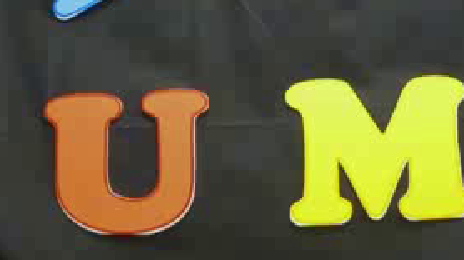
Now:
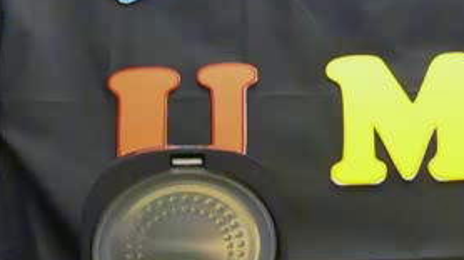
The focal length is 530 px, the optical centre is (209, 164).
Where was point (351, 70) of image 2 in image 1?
[313, 96]
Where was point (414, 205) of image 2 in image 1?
[382, 247]
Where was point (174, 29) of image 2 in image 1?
[118, 49]
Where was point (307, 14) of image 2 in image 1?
[265, 31]
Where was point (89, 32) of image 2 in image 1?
[24, 53]
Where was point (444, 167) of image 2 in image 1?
[416, 205]
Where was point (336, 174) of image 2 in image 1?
[295, 213]
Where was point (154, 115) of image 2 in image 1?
[95, 147]
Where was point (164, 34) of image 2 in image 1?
[107, 54]
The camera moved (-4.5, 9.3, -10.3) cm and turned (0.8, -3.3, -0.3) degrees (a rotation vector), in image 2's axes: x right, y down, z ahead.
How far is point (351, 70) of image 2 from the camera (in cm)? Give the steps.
Match in image 1: (313, 96)
Lens distortion: too large to triangulate
Depth ~ 105.1 cm
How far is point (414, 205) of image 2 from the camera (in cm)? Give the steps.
Match in image 1: (382, 247)
Lens distortion: too large to triangulate
Depth ~ 100.6 cm
